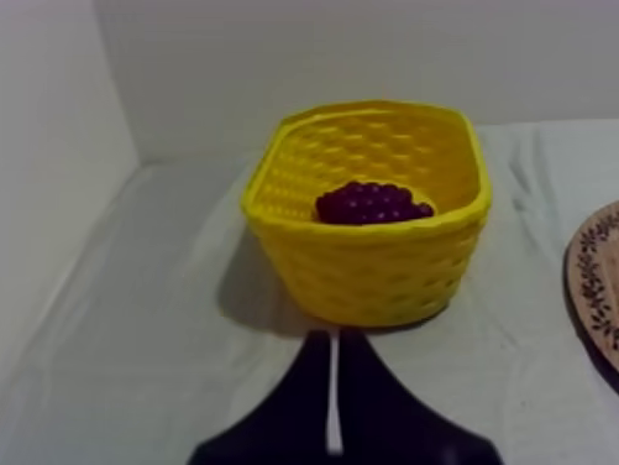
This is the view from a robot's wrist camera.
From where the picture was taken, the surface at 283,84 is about 676 millimetres away.
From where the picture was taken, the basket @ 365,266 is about 337 millimetres away.
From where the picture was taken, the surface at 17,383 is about 396 millimetres away.
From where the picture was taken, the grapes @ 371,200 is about 439 millimetres away.
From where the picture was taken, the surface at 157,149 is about 744 millimetres away.
